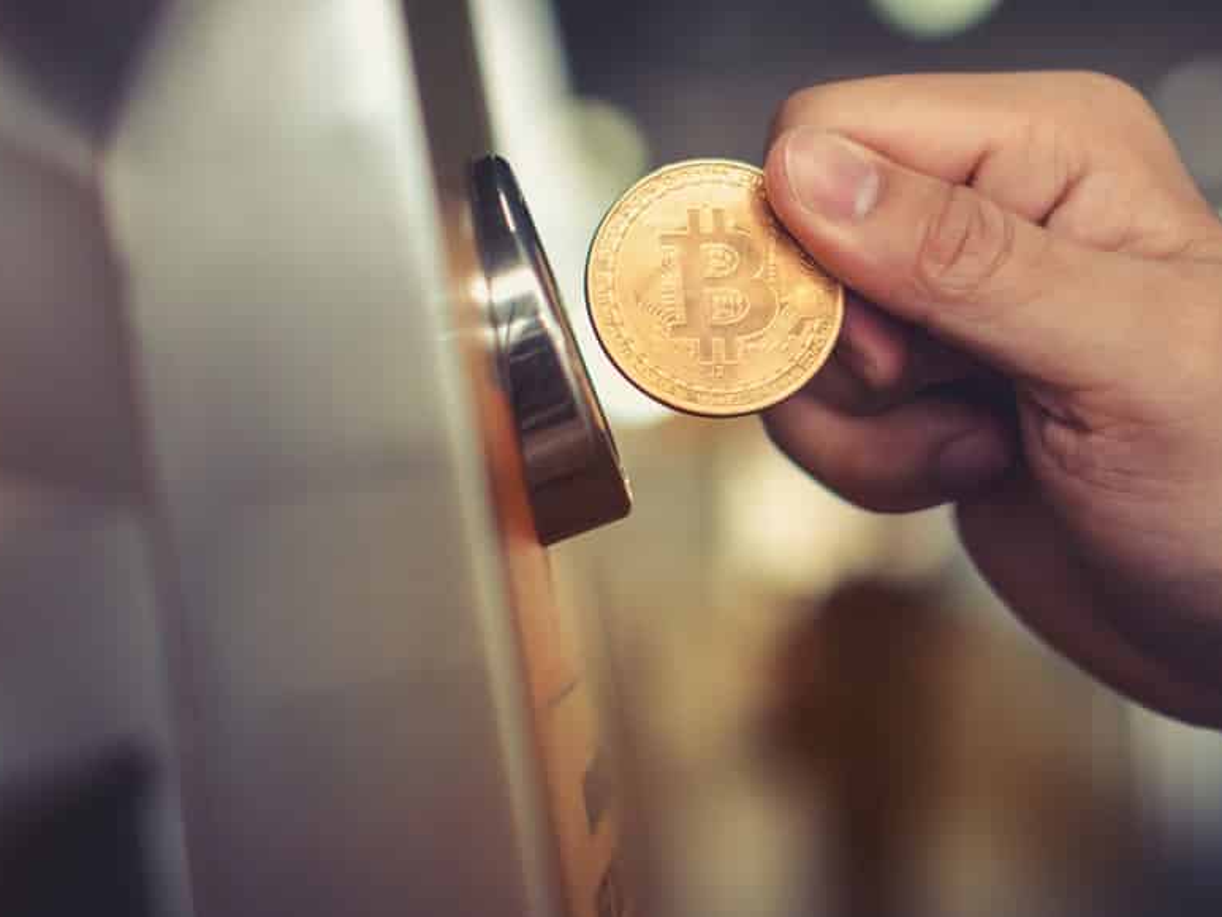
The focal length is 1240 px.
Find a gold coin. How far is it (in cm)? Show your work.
Position in the image: (709, 292)
Edge pixels: (624, 192), (793, 391)
Apparent size = √((793 - 624)² + (391 - 192)²) = 261 px
True size ≈ 4.0 cm
Depth = focal length × true size / apparent size = 1240 × 4.0 / 261 = 19.0 cm
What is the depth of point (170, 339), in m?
0.123
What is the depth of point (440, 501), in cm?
12.1
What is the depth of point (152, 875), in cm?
11.5
